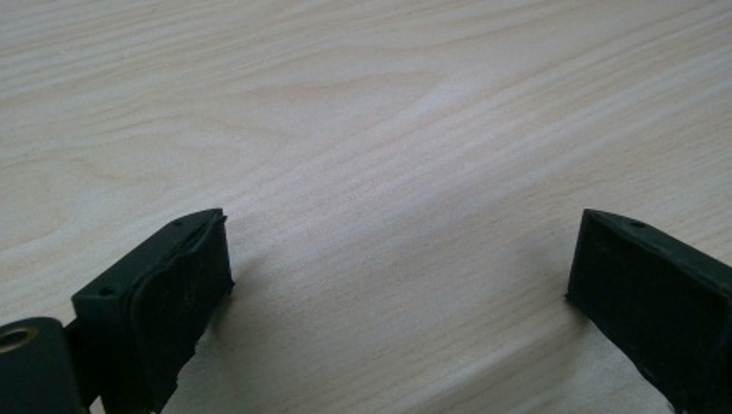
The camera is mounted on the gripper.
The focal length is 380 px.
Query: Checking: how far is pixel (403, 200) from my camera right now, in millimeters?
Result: 115
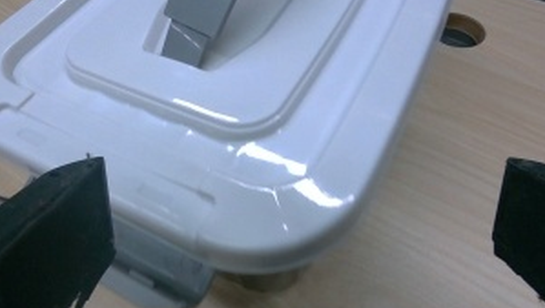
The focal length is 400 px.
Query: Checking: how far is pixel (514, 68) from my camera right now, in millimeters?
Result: 326
